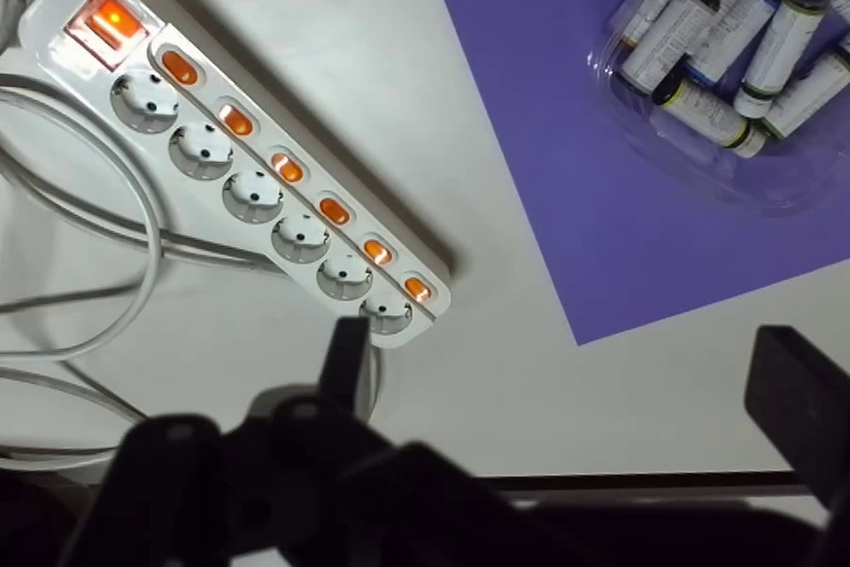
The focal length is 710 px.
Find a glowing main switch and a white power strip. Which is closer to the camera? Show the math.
Glowing main switch: at (111, 24), depth ~ 39.5 cm
White power strip: at (262, 146), depth ~ 43.9 cm
Comparison: 39.5 < 43.9
Closer: glowing main switch
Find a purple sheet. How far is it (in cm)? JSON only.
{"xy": [564, 243], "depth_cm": 52.8}
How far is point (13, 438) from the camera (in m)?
0.62
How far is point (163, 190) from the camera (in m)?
0.49
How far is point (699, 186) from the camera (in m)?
0.51
